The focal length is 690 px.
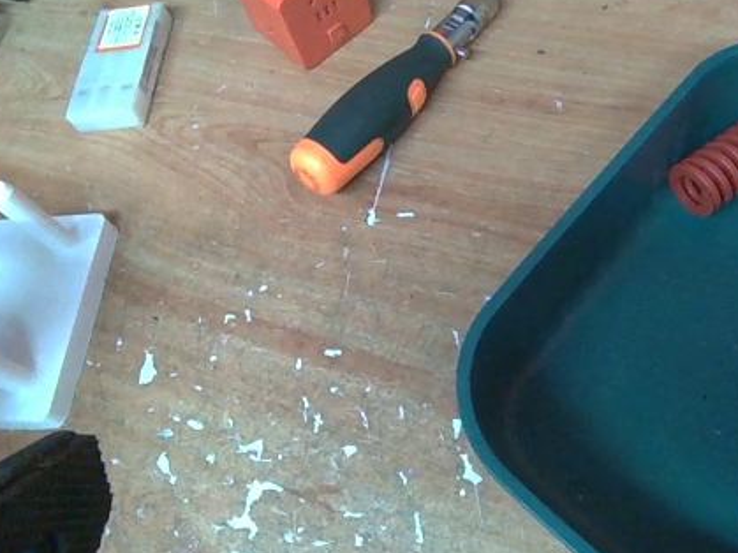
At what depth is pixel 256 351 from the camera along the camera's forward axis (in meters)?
0.362

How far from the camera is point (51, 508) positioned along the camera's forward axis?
88 mm

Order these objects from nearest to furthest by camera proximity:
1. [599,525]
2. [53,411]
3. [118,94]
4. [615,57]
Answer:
[599,525], [53,411], [615,57], [118,94]

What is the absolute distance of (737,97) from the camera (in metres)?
0.317

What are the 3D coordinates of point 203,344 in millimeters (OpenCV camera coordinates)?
(-87, 35, 371)

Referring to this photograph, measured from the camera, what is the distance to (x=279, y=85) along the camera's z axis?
1.441ft

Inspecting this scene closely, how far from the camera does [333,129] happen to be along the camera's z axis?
1.196 ft

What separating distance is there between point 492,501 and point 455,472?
20 millimetres

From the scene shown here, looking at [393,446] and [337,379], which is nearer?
[393,446]

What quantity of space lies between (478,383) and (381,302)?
0.096 metres

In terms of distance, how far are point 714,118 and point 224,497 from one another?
0.299 metres

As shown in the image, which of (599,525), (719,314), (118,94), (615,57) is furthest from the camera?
(118,94)

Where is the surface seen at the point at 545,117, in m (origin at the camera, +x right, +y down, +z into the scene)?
(0.101, -0.091, 0.382)

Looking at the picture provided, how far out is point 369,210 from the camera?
1.256 ft

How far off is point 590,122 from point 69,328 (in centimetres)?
30.6

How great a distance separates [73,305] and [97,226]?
1.91 inches

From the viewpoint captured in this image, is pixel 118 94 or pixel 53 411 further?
pixel 118 94

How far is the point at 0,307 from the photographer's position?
1.293 feet

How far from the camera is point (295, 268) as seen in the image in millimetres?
378

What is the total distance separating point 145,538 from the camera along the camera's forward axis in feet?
1.096

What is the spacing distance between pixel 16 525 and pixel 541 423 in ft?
0.842

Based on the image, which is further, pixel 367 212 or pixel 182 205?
pixel 182 205

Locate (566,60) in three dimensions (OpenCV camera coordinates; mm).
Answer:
(119, -130, 396)
